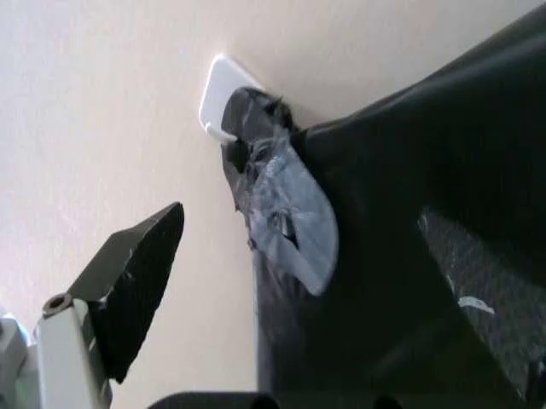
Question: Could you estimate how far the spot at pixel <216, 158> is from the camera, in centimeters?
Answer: Maybe 24.8 cm.

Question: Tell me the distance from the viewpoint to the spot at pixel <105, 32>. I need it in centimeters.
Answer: About 25.1 cm.

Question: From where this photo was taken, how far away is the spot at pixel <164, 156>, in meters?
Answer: It's roughly 0.273 m from the lens.

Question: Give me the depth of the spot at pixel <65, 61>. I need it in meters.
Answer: Approximately 0.283 m.

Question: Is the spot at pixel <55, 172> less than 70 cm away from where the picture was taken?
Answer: yes

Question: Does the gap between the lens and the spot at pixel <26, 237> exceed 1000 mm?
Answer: no

